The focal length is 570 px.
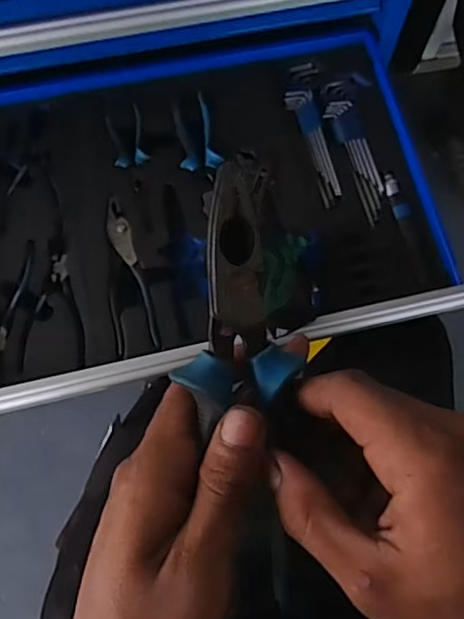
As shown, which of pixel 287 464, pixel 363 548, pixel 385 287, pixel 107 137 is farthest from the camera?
pixel 107 137

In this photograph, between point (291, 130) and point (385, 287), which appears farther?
point (291, 130)

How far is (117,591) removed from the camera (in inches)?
8.75

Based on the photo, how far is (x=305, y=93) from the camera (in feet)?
2.55

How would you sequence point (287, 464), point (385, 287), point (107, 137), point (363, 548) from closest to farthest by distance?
point (363, 548), point (287, 464), point (385, 287), point (107, 137)

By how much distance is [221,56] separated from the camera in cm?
80.1

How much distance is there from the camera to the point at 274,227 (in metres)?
0.72

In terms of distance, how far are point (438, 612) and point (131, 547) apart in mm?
115

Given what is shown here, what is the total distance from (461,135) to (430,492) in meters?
1.49

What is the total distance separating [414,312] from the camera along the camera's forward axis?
0.65 m

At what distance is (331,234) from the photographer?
72.3 cm

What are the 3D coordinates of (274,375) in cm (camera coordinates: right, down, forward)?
(1.9, 2.9, 25.0)

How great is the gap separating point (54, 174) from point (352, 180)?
1.256 feet

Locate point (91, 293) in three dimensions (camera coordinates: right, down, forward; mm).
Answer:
(-169, -20, 692)

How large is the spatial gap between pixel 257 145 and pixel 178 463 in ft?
1.93

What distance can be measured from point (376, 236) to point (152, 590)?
577mm

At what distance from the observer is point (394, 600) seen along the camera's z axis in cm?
20.7

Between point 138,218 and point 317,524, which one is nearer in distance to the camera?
point 317,524

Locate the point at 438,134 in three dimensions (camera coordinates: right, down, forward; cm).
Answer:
(57.7, -48.9, 158.4)

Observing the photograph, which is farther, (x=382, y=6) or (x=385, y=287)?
(x=382, y=6)

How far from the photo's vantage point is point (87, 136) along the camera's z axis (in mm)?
747

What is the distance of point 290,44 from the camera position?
79.1 centimetres

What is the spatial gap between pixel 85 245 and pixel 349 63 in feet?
1.45
